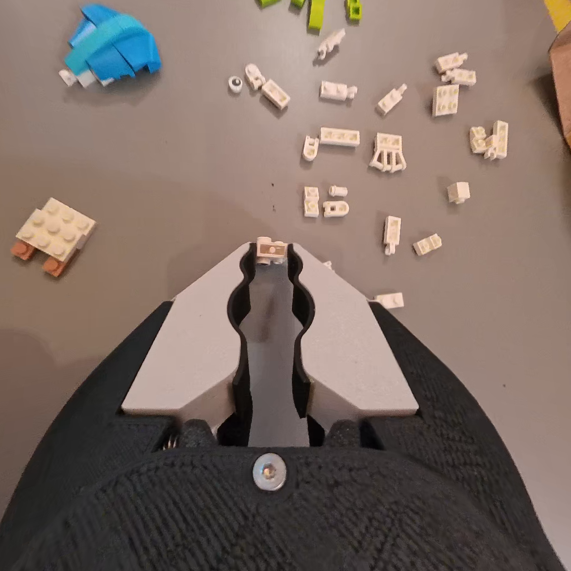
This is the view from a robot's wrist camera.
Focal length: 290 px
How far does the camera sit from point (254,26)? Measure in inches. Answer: About 6.6 in
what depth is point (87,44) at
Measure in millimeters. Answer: About 132 mm
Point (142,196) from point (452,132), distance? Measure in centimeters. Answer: About 19.7 cm
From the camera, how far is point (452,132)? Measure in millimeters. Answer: About 190 mm
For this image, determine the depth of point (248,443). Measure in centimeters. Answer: About 15.0 cm
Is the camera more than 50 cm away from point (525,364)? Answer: No
